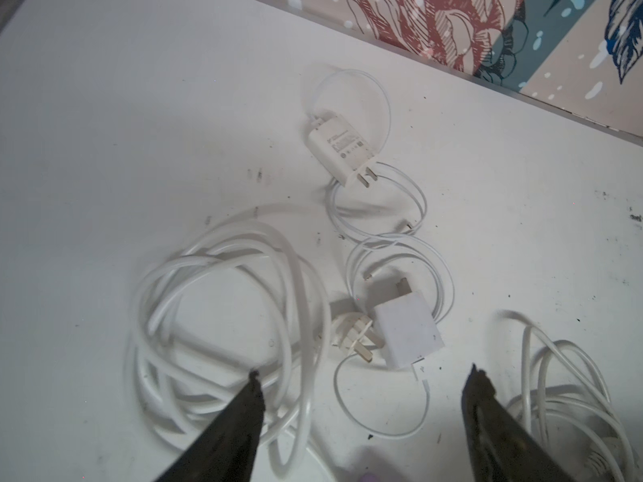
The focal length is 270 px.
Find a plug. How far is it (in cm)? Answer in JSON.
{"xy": [336, 144], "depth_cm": 26.6}
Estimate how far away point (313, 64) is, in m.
0.322
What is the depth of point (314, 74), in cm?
31.9
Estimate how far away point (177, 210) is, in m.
0.234
